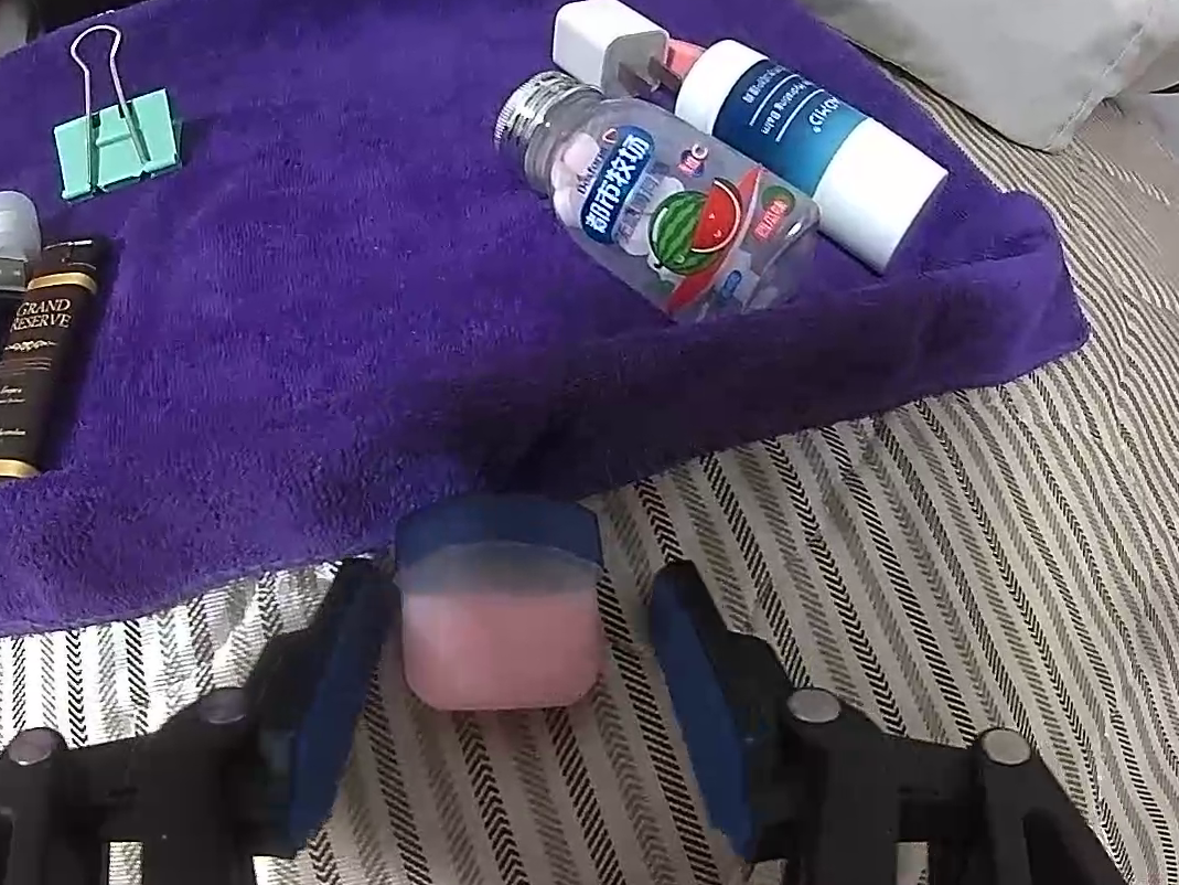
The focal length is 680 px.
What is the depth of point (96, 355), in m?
0.14
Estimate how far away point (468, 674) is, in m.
0.10
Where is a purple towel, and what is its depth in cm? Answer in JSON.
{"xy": [347, 321], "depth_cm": 15.2}
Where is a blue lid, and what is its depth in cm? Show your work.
Pixel: (475, 515)
Opposite edges: (396, 531), (598, 529)
Size in the image = √((598 − 396)² + (531 − 529)²) = 202 px
Physical size ≈ 3.5 cm
Distance from the camera = focal length × physical size ÷ size in the image = 680 × 3.5 ÷ 202 = 11.8 cm
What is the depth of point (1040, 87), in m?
0.20
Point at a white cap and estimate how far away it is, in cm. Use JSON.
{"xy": [604, 38], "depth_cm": 18.7}
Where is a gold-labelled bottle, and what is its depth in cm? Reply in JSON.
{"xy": [65, 277], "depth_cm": 14.6}
